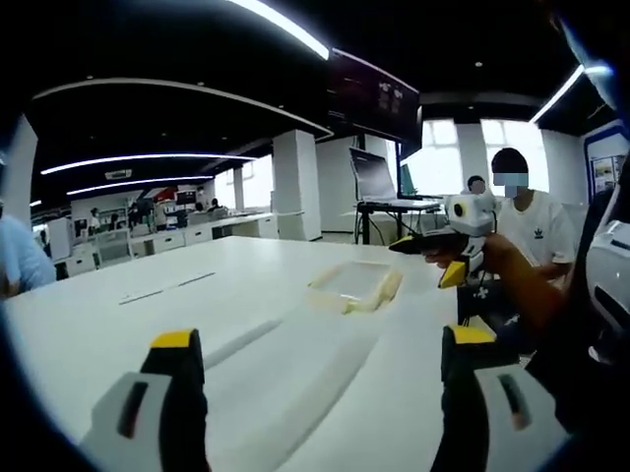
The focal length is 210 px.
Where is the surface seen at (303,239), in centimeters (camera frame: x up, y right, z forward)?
(-8.8, -34.8, 443.2)

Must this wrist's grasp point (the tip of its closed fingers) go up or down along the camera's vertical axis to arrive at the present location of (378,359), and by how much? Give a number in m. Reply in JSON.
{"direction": "down", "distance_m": 0.086}

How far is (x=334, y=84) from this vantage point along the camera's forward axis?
0.657 m

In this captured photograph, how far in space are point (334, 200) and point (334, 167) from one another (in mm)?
838

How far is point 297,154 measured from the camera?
4.261 metres

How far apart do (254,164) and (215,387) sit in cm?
622.4

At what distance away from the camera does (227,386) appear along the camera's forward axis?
15.5 cm

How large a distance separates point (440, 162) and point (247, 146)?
185.05 inches

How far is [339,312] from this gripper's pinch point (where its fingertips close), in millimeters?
196

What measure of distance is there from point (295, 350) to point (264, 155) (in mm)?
5947

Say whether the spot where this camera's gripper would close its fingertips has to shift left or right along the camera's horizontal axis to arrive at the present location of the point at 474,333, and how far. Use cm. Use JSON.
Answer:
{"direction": "right", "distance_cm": 7.8}

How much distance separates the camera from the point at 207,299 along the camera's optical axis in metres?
0.362

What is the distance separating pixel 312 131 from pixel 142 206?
16.108 feet

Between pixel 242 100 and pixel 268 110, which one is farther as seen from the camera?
pixel 268 110

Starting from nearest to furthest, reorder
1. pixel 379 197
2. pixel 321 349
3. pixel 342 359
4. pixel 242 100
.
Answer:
pixel 342 359 → pixel 321 349 → pixel 379 197 → pixel 242 100

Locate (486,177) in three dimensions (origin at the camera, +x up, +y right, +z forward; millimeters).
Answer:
(1237, 3566, 3245)

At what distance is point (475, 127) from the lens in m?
3.139

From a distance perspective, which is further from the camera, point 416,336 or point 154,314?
point 154,314

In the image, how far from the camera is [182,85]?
5.315ft

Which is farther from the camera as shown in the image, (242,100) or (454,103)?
(454,103)

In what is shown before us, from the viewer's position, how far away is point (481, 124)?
9.969 ft

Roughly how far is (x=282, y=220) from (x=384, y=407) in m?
4.636

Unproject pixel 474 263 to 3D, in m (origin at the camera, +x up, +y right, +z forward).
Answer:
(-0.039, 0.217, 0.230)

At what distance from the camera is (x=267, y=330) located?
265 millimetres

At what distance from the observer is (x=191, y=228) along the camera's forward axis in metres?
2.239

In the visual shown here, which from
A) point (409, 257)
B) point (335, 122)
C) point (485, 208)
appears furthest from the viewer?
point (335, 122)

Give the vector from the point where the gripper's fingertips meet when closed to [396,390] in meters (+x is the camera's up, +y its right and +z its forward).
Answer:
(-0.095, 0.074, 0.019)
